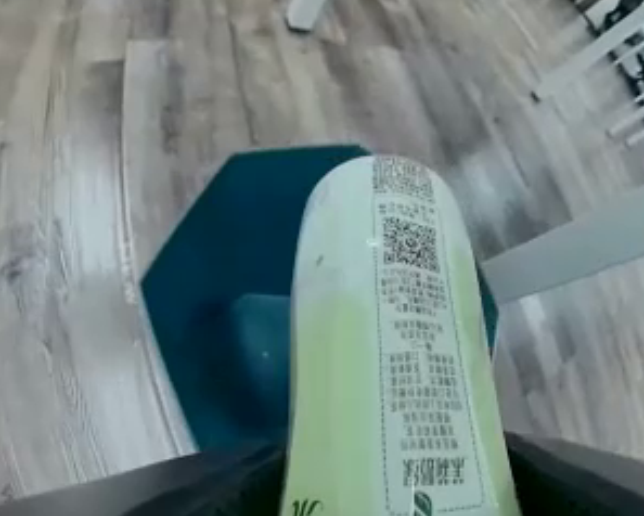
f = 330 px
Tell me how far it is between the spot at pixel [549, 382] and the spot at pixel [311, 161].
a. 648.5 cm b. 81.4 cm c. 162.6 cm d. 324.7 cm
b.

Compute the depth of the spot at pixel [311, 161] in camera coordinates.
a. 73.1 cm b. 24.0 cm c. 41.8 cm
b.

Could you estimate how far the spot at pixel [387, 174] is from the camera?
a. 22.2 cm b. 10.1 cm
b.

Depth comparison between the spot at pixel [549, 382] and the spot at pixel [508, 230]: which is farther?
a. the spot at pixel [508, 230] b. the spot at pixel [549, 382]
a.

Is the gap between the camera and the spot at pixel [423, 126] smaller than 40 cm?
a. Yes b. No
b.

